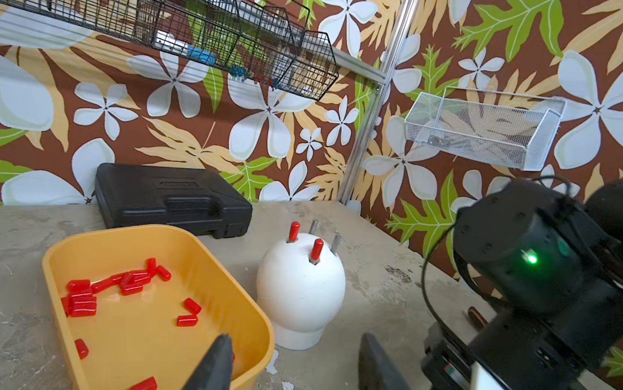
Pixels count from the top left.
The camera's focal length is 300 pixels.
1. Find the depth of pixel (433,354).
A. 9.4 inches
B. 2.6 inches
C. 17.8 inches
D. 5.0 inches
A. 9.4 inches
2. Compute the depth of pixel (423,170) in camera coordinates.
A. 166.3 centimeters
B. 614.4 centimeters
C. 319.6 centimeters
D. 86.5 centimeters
D. 86.5 centimeters
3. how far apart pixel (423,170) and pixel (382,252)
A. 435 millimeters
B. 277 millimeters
B. 277 millimeters
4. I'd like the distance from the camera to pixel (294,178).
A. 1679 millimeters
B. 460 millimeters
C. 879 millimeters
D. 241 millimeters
C. 879 millimeters
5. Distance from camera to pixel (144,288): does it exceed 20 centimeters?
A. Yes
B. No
A. Yes
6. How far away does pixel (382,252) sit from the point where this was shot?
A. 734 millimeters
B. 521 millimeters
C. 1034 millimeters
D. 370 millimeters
A. 734 millimeters
